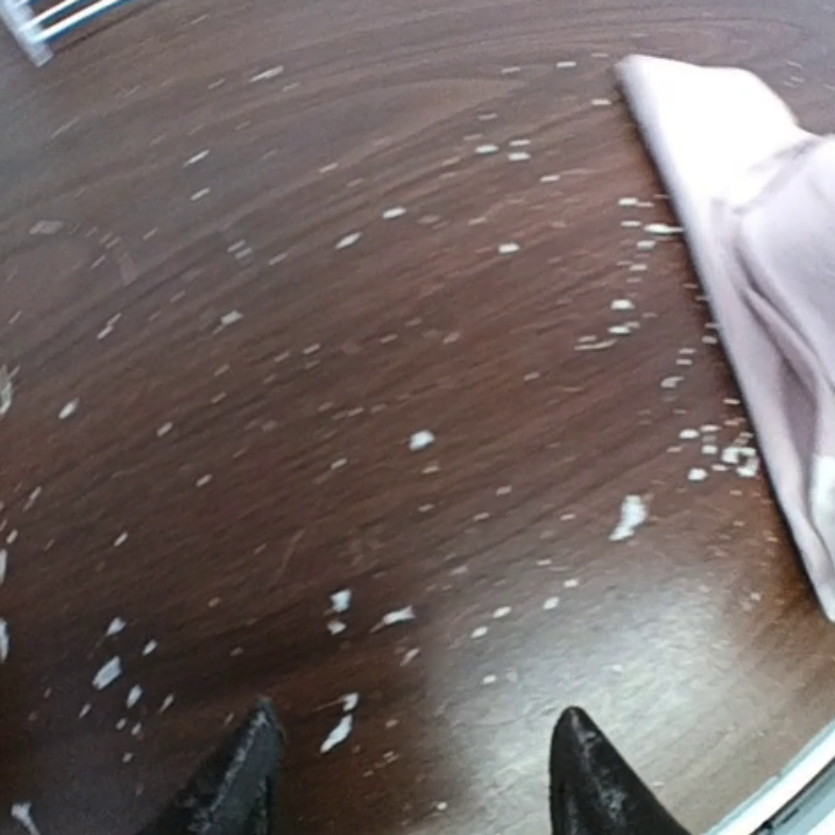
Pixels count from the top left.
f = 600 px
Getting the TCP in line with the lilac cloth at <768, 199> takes 138 mm right and 89 mm up.
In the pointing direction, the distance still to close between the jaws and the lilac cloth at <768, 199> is 153 mm.
